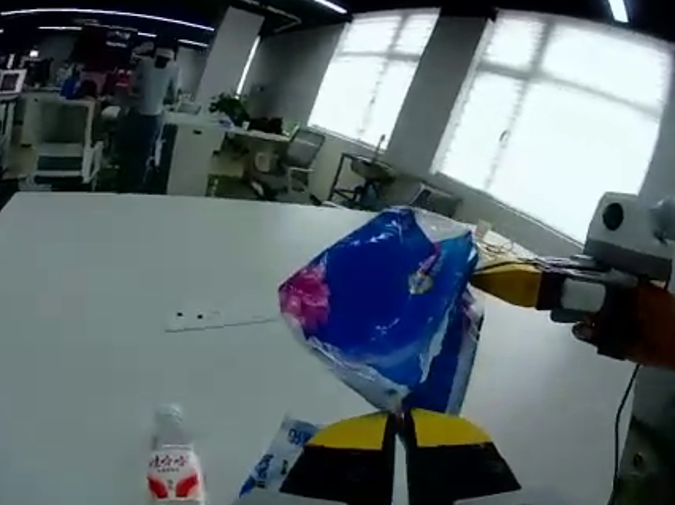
farthest of pixel x=276, y=53 and pixel x=175, y=143 ... Pixel x=276, y=53
farthest of pixel x=205, y=148 and pixel x=179, y=364 ... Pixel x=205, y=148
farthest of pixel x=499, y=5 and pixel x=162, y=231 ... Pixel x=499, y=5
camera-to-pixel x=466, y=79 distance ... 2.6 m
spatial distance pixel x=179, y=364 to pixel x=466, y=79 ... 3.1 m
